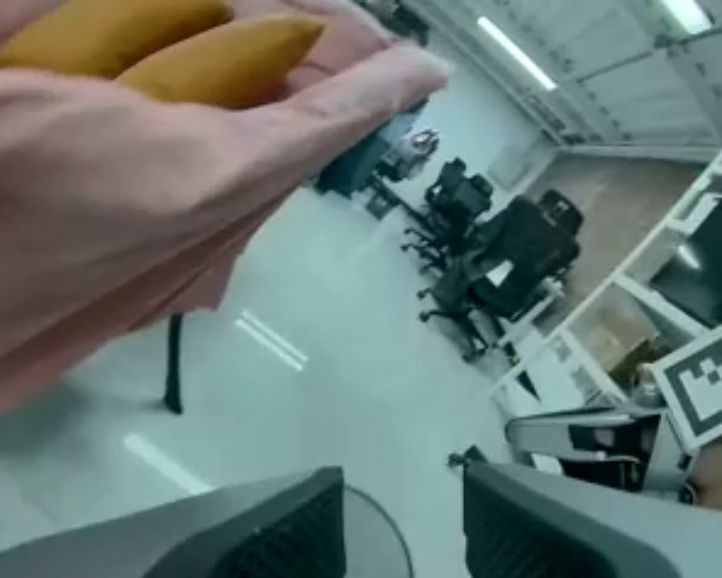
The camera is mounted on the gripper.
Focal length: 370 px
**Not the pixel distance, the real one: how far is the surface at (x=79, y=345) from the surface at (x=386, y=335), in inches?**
Approximately 59.4 inches.

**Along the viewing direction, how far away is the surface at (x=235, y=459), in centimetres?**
Approximately 74.0 centimetres.

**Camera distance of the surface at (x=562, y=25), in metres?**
Approximately 3.108 metres.

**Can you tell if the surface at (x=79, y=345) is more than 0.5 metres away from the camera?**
No.

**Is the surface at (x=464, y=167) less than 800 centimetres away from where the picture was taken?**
Yes.

